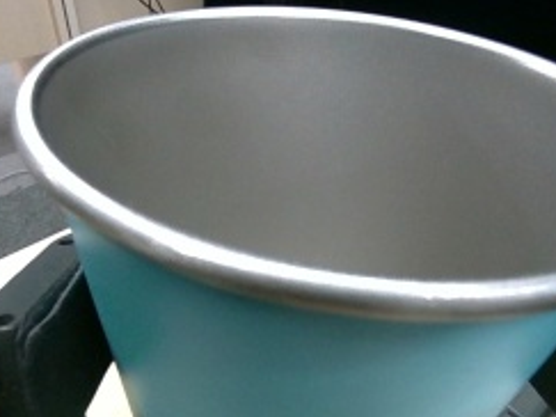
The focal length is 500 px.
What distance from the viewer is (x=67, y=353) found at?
0.247 ft

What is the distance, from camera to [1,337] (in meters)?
0.06

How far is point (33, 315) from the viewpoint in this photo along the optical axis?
68mm

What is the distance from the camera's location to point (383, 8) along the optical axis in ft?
3.50

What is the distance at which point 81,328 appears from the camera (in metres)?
0.08

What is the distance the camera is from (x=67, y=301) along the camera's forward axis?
0.247 ft

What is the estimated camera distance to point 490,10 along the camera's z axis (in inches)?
34.54

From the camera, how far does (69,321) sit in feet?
0.25

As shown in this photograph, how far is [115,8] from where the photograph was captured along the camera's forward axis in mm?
1437
